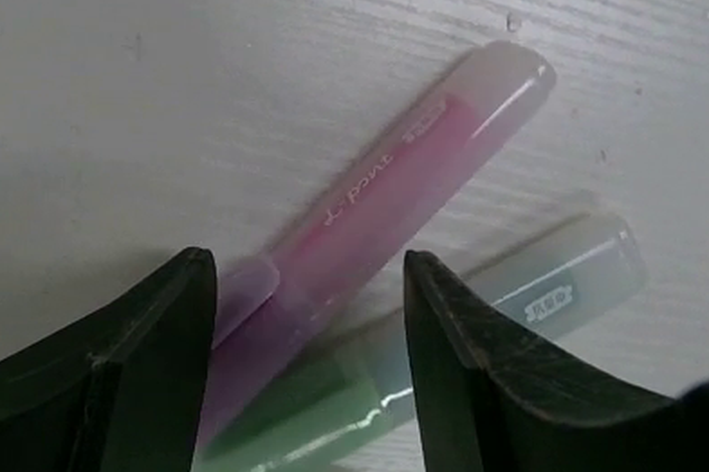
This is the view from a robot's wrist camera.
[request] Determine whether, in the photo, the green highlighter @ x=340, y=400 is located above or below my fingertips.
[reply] below
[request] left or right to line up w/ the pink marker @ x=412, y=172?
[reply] right
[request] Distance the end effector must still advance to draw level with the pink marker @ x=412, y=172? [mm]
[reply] 25
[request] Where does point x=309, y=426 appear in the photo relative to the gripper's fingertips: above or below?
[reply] below
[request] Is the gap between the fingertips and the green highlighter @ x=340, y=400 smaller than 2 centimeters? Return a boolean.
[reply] false
